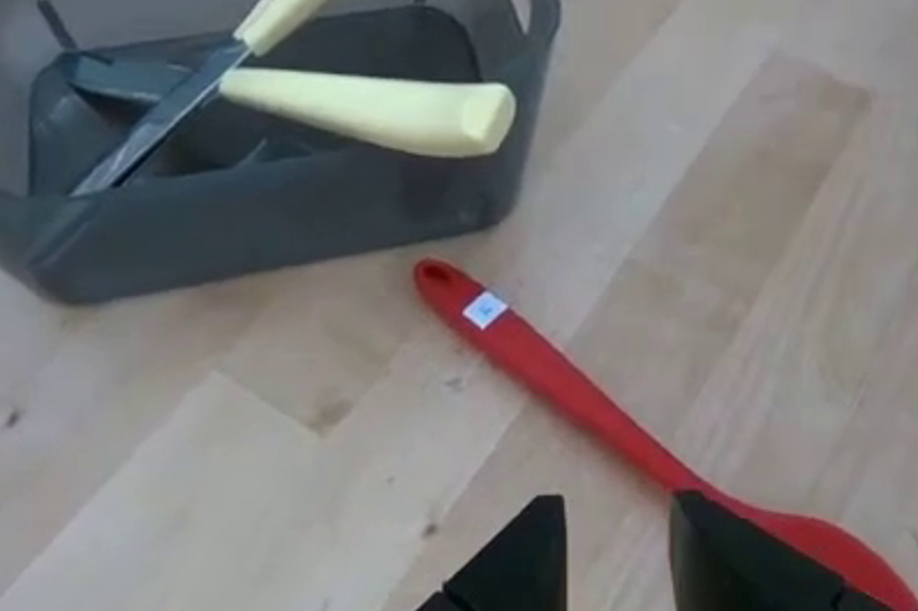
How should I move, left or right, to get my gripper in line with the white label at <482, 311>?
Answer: Left.
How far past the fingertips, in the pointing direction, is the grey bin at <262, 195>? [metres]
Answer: 0.133 metres.
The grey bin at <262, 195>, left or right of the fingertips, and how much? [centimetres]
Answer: Left by 9.5 centimetres.
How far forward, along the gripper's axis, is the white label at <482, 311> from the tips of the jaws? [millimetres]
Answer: 146 millimetres.
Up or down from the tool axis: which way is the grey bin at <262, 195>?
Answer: Up.
